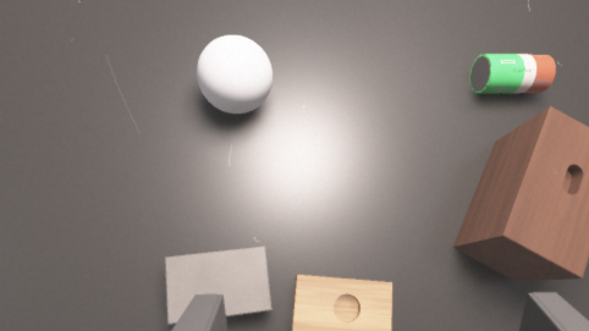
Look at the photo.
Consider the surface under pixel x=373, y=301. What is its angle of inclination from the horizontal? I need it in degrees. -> 0°
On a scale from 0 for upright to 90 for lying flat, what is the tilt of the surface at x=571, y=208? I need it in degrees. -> 90°
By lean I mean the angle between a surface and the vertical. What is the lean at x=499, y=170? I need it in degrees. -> 0°
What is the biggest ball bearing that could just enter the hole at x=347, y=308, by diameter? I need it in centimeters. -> 2.0 cm
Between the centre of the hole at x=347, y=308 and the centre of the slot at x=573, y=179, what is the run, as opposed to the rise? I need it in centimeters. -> 17.4 cm
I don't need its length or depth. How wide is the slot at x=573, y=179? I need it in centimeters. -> 1.2 cm
